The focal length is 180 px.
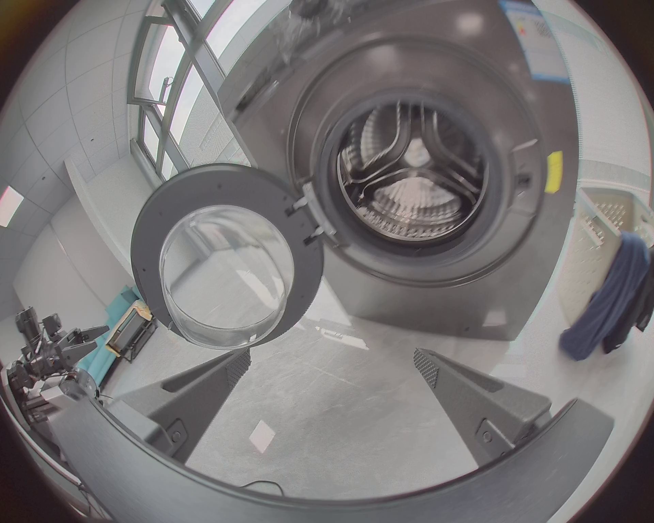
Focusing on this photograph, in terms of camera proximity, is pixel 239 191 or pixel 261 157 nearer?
pixel 239 191

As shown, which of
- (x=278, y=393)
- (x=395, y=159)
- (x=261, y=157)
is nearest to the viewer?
(x=261, y=157)

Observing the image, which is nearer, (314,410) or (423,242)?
(423,242)

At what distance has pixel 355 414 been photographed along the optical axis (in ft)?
1.35

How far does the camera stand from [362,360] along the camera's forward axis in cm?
54.1

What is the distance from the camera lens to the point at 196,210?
0.924 ft

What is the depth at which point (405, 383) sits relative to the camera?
425mm

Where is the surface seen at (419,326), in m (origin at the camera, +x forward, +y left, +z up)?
(0.496, -0.287, -0.202)

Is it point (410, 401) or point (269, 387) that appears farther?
point (269, 387)

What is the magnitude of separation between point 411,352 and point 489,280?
1.102 ft

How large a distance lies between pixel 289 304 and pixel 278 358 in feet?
1.36

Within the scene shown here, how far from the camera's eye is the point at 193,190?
26.5cm

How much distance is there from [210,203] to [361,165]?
1.595 feet

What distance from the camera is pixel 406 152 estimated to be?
1.465 feet

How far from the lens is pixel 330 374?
0.55 meters

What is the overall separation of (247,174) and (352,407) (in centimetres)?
65.2

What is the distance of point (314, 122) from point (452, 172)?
40.9cm

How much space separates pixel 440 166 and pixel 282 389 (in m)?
0.91

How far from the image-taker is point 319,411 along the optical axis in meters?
0.46

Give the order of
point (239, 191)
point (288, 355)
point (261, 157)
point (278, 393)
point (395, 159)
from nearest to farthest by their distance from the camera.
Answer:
point (239, 191), point (261, 157), point (395, 159), point (278, 393), point (288, 355)

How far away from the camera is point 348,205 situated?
41.7 cm

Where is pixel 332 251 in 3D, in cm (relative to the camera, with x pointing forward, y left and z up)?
(46.1, -1.4, 2.6)

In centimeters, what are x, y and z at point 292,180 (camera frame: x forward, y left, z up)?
(36.4, 7.6, 17.7)
